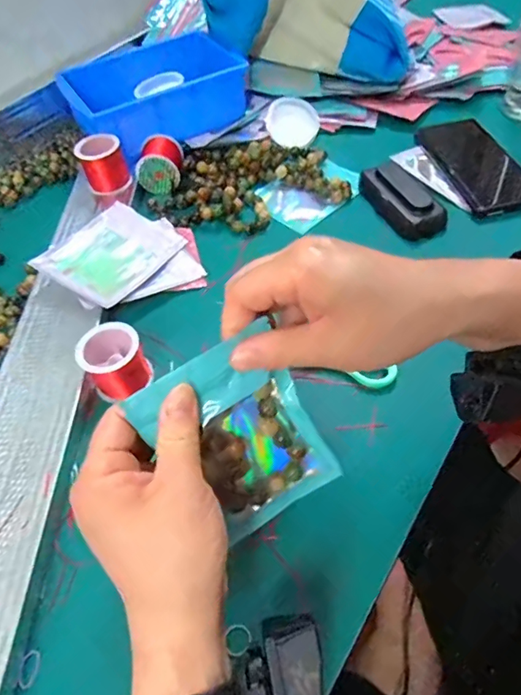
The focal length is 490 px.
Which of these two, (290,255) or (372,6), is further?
(372,6)

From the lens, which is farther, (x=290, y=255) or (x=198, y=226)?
(x=198, y=226)

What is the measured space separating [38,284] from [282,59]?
0.431m

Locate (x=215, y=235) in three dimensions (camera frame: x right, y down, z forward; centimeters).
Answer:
(-4.7, -11.7, 50.7)

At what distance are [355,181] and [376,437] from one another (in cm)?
31.3

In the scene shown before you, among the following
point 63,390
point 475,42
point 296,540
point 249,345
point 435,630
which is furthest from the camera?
point 475,42

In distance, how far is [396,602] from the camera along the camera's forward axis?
0.507 meters

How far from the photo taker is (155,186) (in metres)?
0.547

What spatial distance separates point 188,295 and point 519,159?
0.395 m

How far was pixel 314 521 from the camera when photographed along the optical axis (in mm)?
332

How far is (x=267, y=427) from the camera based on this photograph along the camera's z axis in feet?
0.912

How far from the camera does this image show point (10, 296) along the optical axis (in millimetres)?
461

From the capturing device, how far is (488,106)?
60.5cm

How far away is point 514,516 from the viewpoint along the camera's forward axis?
0.502 m

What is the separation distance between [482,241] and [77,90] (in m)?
0.492

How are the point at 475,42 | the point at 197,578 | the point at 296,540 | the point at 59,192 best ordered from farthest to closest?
the point at 475,42 > the point at 59,192 > the point at 296,540 > the point at 197,578

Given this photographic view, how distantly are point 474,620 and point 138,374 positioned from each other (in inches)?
15.88

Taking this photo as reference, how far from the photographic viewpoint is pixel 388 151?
1.883 ft

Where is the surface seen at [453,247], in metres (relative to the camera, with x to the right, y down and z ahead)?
(0.188, -0.097, 0.473)

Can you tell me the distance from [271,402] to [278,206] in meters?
0.317

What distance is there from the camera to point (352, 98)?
628mm

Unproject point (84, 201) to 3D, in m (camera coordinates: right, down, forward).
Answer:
(-0.198, -0.165, 0.547)

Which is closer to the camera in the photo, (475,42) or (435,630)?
(435,630)
